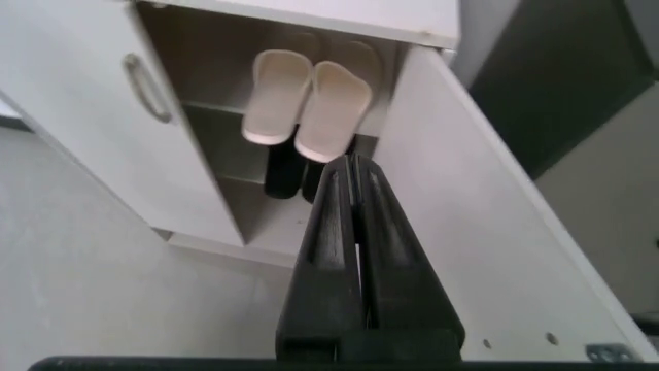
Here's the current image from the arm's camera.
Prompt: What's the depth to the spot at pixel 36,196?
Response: 109.4 centimeters or so.

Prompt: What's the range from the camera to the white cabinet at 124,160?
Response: That's 62.6 centimeters.

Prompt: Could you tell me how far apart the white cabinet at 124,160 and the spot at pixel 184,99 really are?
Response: Looks like 19.0 centimeters.

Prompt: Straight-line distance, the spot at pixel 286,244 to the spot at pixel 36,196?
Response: Close to 83.8 centimeters.

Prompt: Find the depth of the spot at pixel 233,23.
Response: 60.2 centimeters.

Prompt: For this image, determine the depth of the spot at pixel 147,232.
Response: Depth: 112.2 centimeters.

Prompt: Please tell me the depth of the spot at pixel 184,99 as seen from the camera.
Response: Looks like 54.8 centimeters.

